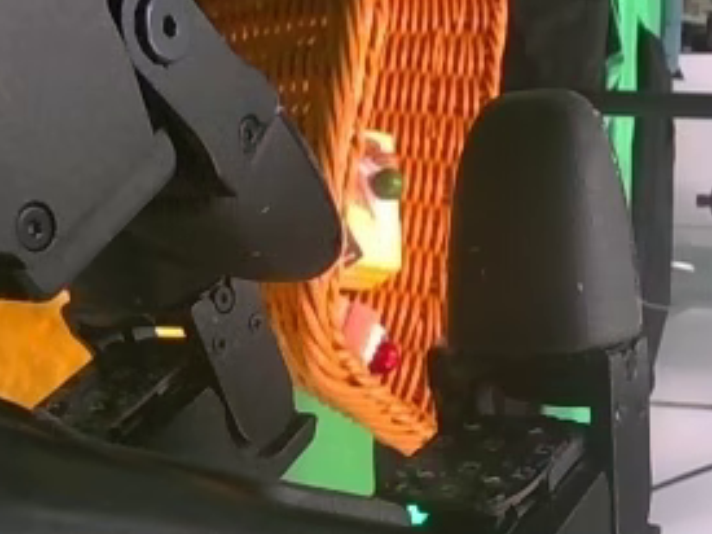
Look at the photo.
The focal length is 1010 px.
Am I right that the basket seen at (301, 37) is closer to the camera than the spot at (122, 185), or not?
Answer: Nope
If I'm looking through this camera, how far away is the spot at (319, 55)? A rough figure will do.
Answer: ~30 cm
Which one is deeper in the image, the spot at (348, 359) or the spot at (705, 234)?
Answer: The spot at (705, 234)
